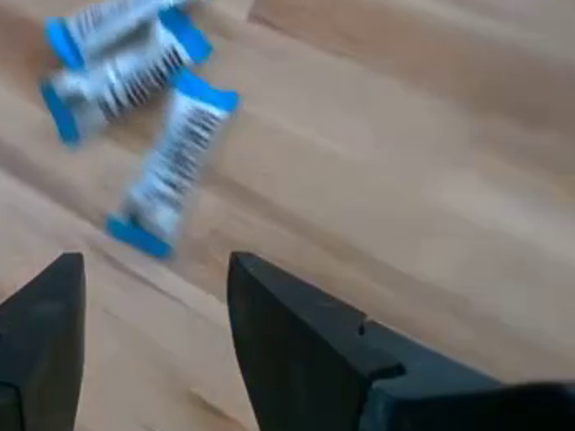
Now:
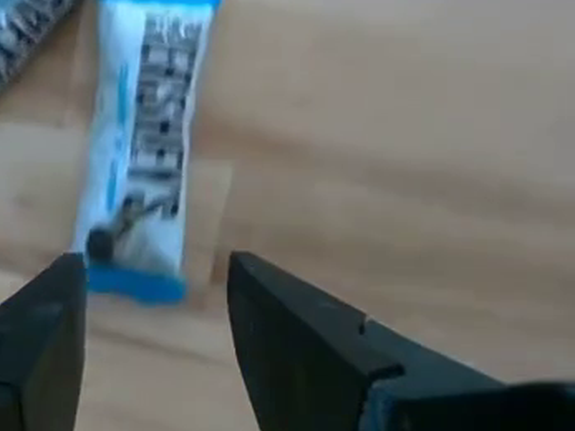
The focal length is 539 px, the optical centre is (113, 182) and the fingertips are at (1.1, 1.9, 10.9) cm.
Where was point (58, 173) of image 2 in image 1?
[125, 174]
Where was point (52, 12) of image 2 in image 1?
[149, 92]
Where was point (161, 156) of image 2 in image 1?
[179, 177]
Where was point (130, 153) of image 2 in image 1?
[165, 172]
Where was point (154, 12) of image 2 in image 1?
[198, 105]
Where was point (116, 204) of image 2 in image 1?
[149, 194]
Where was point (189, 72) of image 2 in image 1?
[207, 139]
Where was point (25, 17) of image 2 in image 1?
[135, 91]
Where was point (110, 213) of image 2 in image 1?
[144, 197]
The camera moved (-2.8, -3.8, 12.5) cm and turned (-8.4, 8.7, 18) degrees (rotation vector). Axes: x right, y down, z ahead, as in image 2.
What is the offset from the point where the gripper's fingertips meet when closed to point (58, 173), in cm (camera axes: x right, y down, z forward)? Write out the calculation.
In image 1: (125, 174)
Lens distortion: small
Corrected for the turn = (125, 174) rotated by (8.4, -8.7, -18) degrees = (28, 105)
Parallax in y = 105 - 173 = -68 px
Pixels from centre = 105 - 182 = -77 px
Depth = (focal length * move down - pixels from centre * move ahead) / parallax = (539 * (-3.8) - (-77) * 12.5) / (-68) = (-2048.2 - (-962.5)) / (-68) = -1085.7 / (-68) = 16.0 cm
Right of the camera = (x - centre x) * depth / focal length = (58 - 113) * 16.0 / 539 = -1.6 cm
Down from the camera = (y - centre y) * depth / focal length = (173 - 182) * 16.0 / 539 = -0.3 cm
Offset = (right, down, depth) - fingertips = (-1.6, -0.3, 16.0) - (1.1, 1.9, 10.9) = (-2.7, -2.2, 5.1) cm
Between the fingers? no
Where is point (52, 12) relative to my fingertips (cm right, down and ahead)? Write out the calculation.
In image 1: (149, 92)
Lens distortion: small
Corrected for the turn = (149, 92) rotated by (8.4, -8.7, -18) degrees = (24, 15)
Parallax in x = 24 - 52 = -28 px
Pixels from centre = 24 - 113 = -89 px
Depth = (focal length * move right - pixels from centre * move ahead) / parallax = (539 * (-2.8) - (-89) * 12.5) / (-28) = (-1509.2 - (-1112.5)) / (-28) = -396.7 / (-28) = 14.2 cm
Right of the camera = (x - centre x) * depth / focal length = (52 - 113) * 14.2 / 539 = -1.6 cm
Down from the camera = (y - centre y) * depth / focal length = (12 - 182) * 14.2 / 539 = -4.5 cm
Offset = (right, down, depth) - fingertips = (-1.6, -4.5, 14.2) - (1.1, 1.9, 10.9) = (-2.7, -6.4, 3.3) cm
Between the fingers? no
